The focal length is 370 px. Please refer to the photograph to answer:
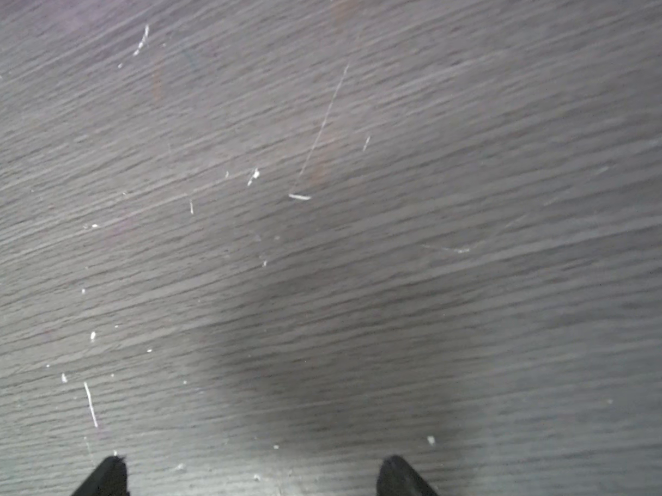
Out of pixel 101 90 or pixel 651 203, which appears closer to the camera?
pixel 651 203

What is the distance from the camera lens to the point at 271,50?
13.2 cm

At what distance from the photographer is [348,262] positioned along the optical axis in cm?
12.2

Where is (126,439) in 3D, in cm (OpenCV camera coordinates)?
(-7.7, 6.8, 12.3)

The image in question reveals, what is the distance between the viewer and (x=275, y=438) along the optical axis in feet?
0.389

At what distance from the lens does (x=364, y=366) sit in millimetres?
118

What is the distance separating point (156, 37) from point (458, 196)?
125mm

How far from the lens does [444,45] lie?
0.415 feet

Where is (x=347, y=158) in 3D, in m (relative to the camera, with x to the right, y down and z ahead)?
(0.004, -0.027, 0.126)

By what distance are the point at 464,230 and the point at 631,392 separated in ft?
0.184

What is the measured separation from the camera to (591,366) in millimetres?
114

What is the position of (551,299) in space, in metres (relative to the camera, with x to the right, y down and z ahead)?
(0.059, 0.014, 0.116)

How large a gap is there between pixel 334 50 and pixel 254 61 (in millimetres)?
28

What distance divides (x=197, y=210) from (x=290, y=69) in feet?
0.187

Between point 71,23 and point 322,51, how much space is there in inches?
4.40

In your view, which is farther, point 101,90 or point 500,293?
point 101,90

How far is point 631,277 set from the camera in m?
0.115

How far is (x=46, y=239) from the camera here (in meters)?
0.135

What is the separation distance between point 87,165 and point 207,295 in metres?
0.074

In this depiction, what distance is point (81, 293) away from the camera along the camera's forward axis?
13.1 centimetres
